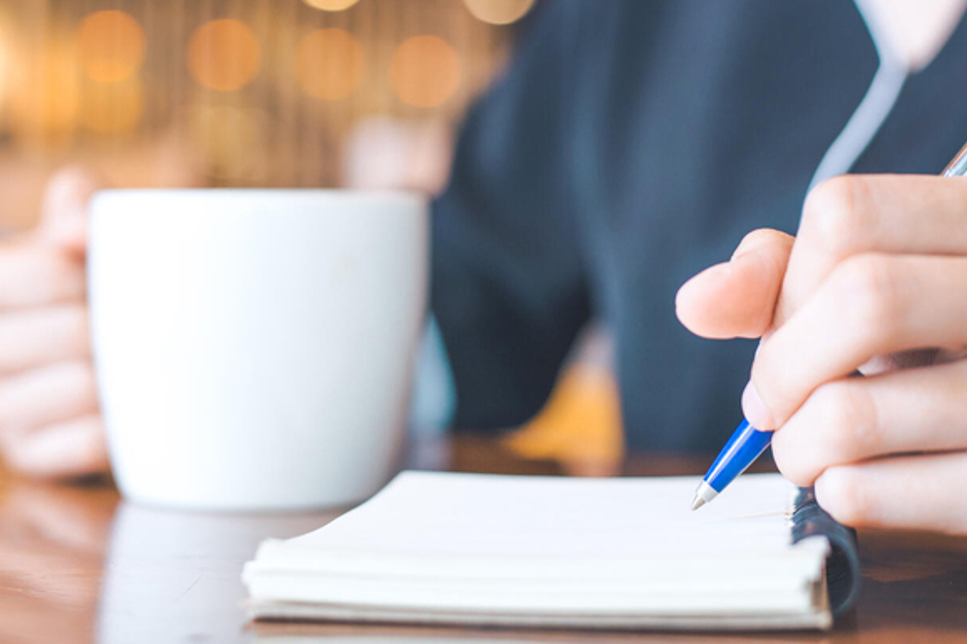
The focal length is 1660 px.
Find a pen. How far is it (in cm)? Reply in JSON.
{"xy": [964, 163], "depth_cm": 37.3}
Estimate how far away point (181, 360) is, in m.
0.43
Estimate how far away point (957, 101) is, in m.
0.60
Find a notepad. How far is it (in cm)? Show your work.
Position in the image: (566, 557)
Edge pixels: (245, 567), (852, 552)
Span in pixels = sqrt((852 - 245)**2 + (567 - 552)**2) = 607 px
Real span ~ 12.1 cm
Distance from the camera = focal length * real span / span in pixels = 1660 * 12.1 / 607 = 33.1 cm
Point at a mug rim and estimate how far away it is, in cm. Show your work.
Position in the image: (263, 194)
Edge pixels: (96, 194), (430, 198)
Span in pixels = sqrt((430 - 96)**2 + (198 - 194)**2) = 334 px
Real span ~ 8.6 cm
Distance from the camera = focal length * real span / span in pixels = 1660 * 8.6 / 334 = 42.7 cm
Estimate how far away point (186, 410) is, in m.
0.44
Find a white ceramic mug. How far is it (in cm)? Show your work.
Position in the image: (256, 343)
Edge pixels: (106, 414), (427, 260)
Span in pixels = sqrt((427 - 106)**2 + (414 - 260)**2) = 356 px
Real span ~ 9.4 cm
Distance from the camera = focal length * real span / span in pixels = 1660 * 9.4 / 356 = 43.8 cm
